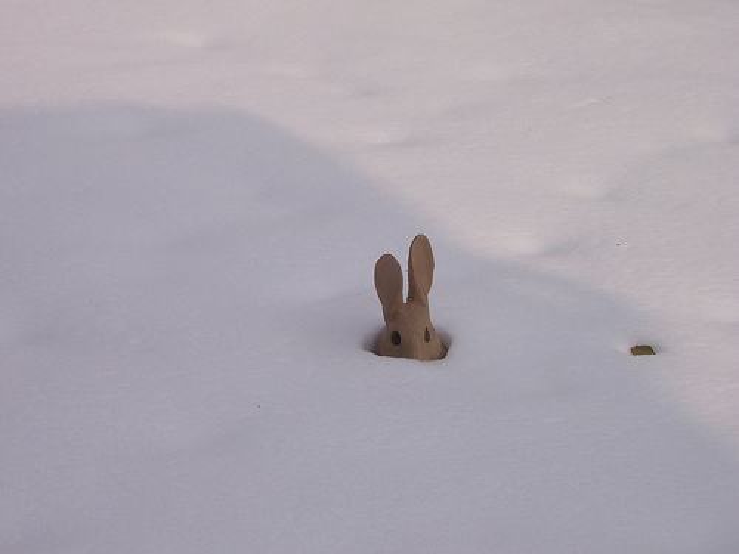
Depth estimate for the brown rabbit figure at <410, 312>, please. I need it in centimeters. 310.3
